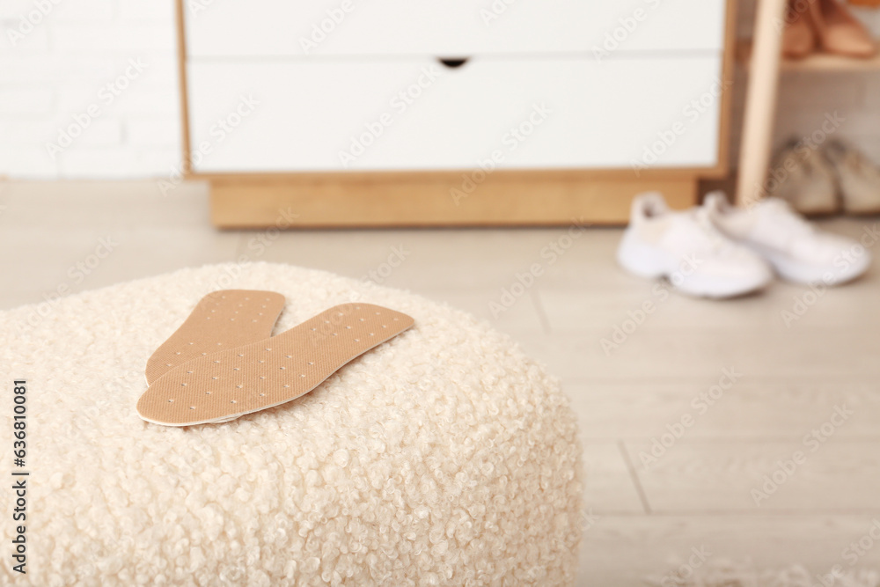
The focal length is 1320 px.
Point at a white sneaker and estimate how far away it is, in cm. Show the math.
Location: (789, 241)
Edge pixels: (703, 204), (861, 273)
Apparent size = √((861 − 703)² + (273 − 204)²) = 172 px
True size ≈ 24.4 cm
Depth = focal length × true size / apparent size = 1320 × 24.4 / 172 = 187.3 cm
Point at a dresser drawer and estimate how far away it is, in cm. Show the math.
Location: (452, 112)
Edge pixels: (193, 116), (716, 112)
Apparent size = √((716 − 193)² + (116 − 112)²) = 523 px
True size ≈ 77.9 cm
Depth = focal length × true size / apparent size = 1320 × 77.9 / 523 = 196.6 cm
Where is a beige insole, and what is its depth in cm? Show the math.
Location: (269, 367)
Edge pixels: (140, 414), (409, 317)
Apparent size = √((409 − 140)² + (414 − 317)²) = 286 px
True size ≈ 23.7 cm
Depth = focal length × true size / apparent size = 1320 × 23.7 / 286 = 109.4 cm
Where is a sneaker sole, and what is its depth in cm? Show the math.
Location: (673, 267)
Edge pixels: (617, 253), (761, 289)
Apparent size = √((761 − 617)² + (289 − 253)²) = 148 px
True size ≈ 20.8 cm
Depth = focal length × true size / apparent size = 1320 × 20.8 / 148 = 185.5 cm
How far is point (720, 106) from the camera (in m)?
1.963
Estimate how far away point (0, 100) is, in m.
2.264
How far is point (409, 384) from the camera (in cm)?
110.3
